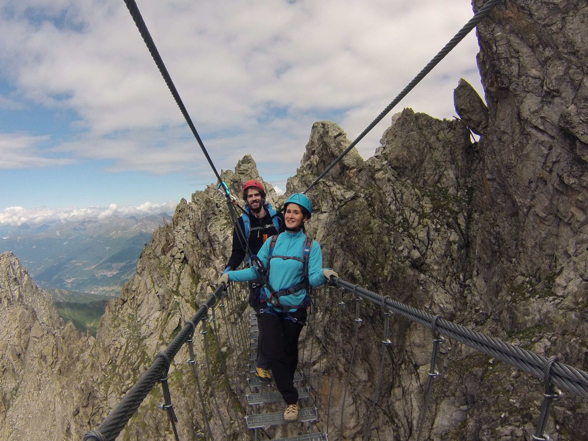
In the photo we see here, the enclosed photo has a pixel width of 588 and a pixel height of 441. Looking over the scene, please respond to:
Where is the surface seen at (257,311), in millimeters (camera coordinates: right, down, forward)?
(-691, 1681, 6446)

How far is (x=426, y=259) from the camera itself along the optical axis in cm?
1038

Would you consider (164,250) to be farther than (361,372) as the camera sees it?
Yes

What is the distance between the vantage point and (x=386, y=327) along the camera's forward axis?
171 inches

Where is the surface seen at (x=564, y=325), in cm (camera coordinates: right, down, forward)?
(525, 203, 705)

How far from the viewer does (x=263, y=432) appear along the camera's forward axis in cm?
842

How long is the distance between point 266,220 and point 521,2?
26.7 feet

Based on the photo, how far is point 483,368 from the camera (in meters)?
7.92

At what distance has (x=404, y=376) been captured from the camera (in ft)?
32.2

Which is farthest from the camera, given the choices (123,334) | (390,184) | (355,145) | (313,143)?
(123,334)

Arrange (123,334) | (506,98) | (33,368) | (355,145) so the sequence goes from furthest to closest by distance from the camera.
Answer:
(33,368) > (123,334) > (506,98) > (355,145)

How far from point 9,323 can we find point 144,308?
154ft

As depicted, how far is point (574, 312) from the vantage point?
22.8 ft

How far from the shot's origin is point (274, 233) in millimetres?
7475

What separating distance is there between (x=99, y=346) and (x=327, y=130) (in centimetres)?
2170

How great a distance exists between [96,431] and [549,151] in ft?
32.5

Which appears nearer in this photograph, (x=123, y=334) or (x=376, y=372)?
(x=376, y=372)

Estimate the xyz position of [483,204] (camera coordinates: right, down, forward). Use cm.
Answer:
(549, -47, 1027)

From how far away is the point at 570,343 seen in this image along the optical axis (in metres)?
6.65

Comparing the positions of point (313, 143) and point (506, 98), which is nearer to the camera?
point (506, 98)

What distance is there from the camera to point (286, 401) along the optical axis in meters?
5.41

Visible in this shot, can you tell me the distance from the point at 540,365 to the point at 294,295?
129 inches

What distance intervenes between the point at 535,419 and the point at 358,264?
17.8 feet
